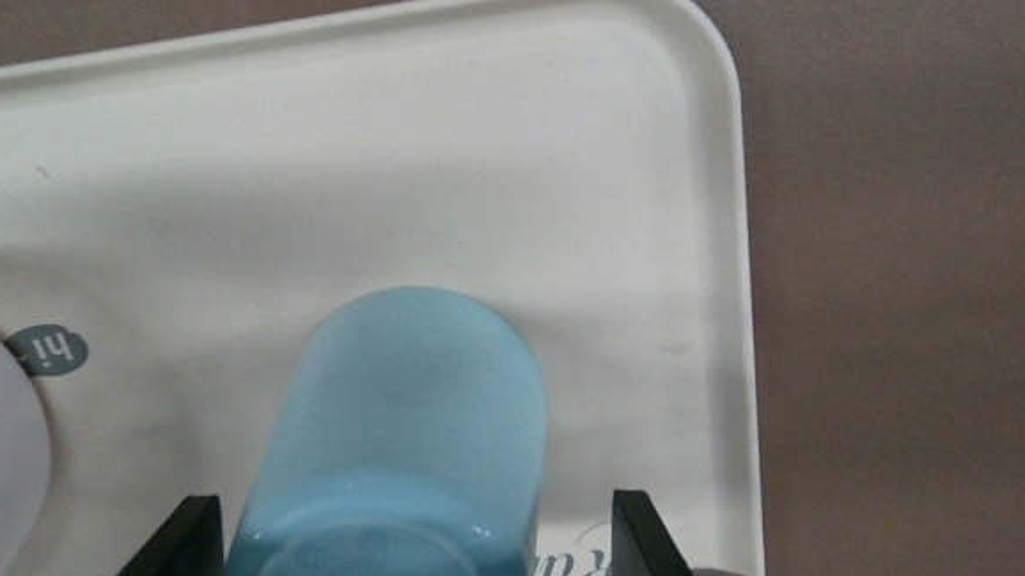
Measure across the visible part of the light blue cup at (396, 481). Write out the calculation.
Actual size ≈ 5.4 cm
Endpoints: (260, 469), (537, 495)
Size in pixels = √((537 - 260)² + (495 - 469)²) = 278 px
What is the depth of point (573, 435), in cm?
20.1
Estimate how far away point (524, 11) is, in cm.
17.4
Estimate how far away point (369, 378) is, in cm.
14.8
